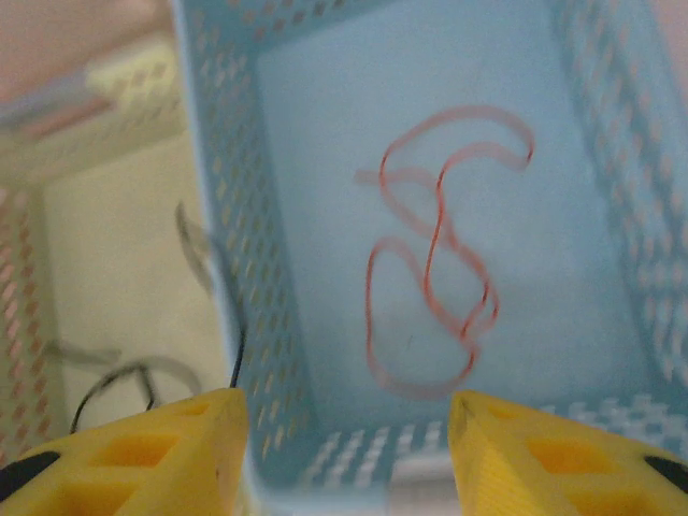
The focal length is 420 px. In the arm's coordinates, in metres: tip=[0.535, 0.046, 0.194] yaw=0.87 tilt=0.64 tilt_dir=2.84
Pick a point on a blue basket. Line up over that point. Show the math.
Blue basket: at (304, 86)
Going straight down, the gripper lands at: (424, 345)
Gap right in the picture ~ -0.077 m
Gap up in the picture ~ 0.174 m
Picture right, in the arm's axes = (cos(yaw), sin(yaw)) = (cos(0.87), sin(0.87)) = (0.645, 0.764)
Picture up, in the arm's axes = (-sin(yaw), cos(yaw)) = (-0.764, 0.645)
Move = gap right * picture right + gap up * picture up = -0.077 * (0.645, 0.764) + 0.174 * (-0.764, 0.645) = (-0.183, 0.053) m
New position = tip + move = (0.535, 0.046) + (-0.183, 0.053) = (0.352, 0.099) m
Length of the move = sqrt((-0.183)**2 + 0.053**2) = 0.191 m
Lined up already (within 0.02 m)? 0.191 >= 0.02, so no
